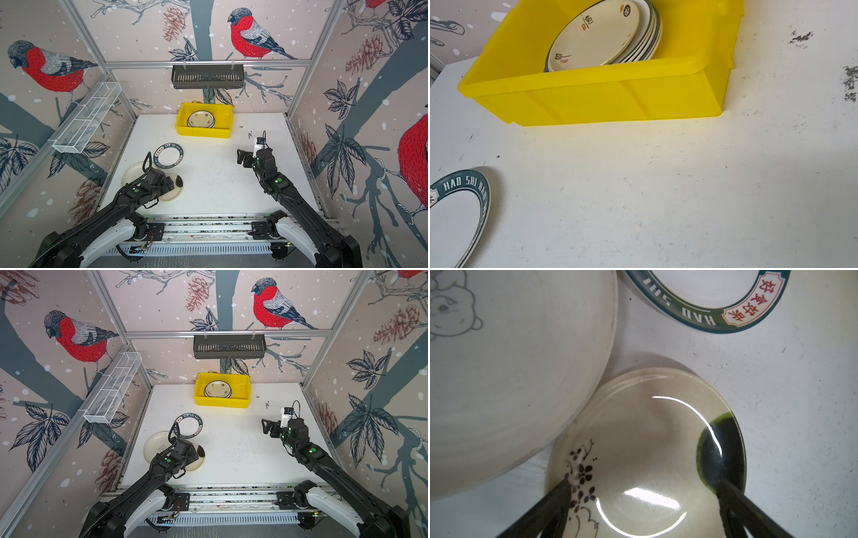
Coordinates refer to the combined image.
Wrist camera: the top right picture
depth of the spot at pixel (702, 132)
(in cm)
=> 37.8 centimeters.
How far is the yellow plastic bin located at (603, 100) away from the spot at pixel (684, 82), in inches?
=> 4.6 inches.
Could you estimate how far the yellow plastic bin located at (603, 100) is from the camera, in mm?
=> 416 millimeters.
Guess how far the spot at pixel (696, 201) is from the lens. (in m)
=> 0.334 meters.
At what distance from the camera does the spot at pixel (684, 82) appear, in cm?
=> 33.9 centimeters.
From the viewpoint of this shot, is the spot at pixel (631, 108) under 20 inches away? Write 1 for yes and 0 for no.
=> 1
